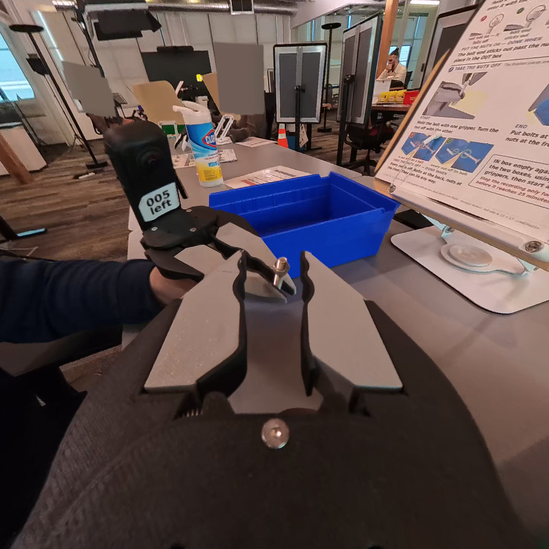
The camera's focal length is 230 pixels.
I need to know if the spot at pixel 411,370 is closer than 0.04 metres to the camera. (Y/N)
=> N
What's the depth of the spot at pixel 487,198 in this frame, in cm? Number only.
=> 27.8
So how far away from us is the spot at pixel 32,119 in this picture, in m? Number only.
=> 4.855
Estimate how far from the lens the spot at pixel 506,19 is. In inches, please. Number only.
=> 11.5
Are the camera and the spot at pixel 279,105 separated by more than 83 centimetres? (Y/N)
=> Y
